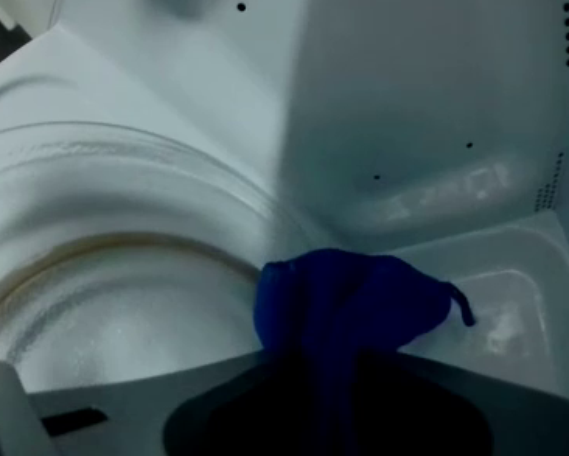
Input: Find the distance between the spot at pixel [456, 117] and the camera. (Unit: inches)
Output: The camera is 3.8 inches from the spot at pixel [456, 117].
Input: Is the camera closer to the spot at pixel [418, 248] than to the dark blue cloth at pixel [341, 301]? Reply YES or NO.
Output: NO.
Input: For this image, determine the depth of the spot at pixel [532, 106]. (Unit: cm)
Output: The camera is 6.6 centimetres from the spot at pixel [532, 106].
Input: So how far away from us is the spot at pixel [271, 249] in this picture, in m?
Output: 0.133 metres or so.
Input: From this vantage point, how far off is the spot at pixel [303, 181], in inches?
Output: 5.7 inches, roughly.
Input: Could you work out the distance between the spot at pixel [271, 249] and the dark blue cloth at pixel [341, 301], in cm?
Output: They're about 4.9 centimetres apart.
